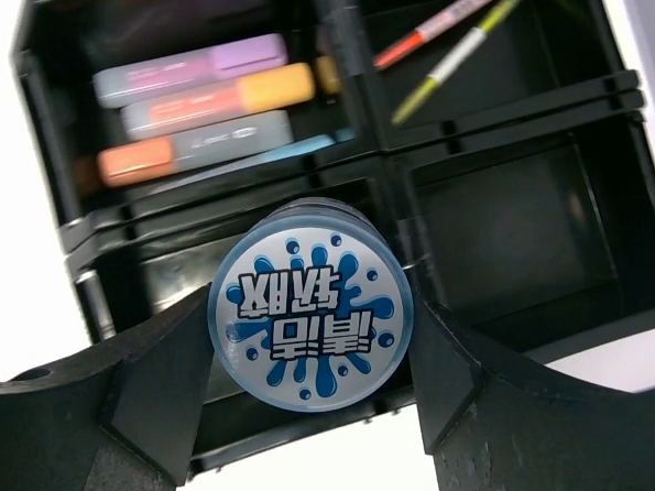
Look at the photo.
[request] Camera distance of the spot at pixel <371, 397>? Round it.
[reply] approx. 21 cm
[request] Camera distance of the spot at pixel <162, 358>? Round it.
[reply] approx. 10 cm
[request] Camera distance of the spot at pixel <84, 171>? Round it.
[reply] approx. 24 cm
